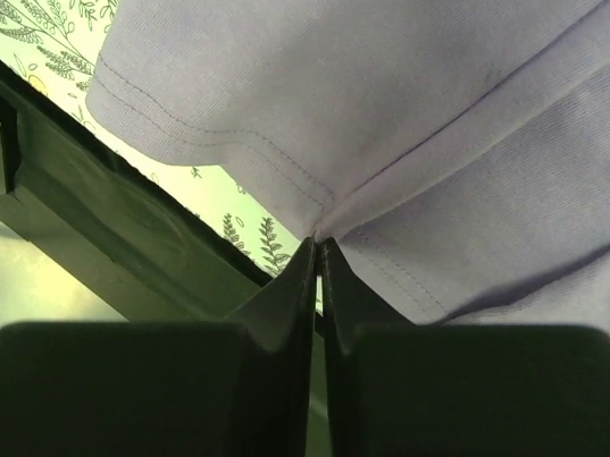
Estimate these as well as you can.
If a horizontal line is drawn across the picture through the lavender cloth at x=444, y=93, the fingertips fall below it.
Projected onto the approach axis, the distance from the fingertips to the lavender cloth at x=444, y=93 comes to 0.4 in.
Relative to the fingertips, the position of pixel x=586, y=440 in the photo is lower.
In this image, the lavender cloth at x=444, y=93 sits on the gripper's right.
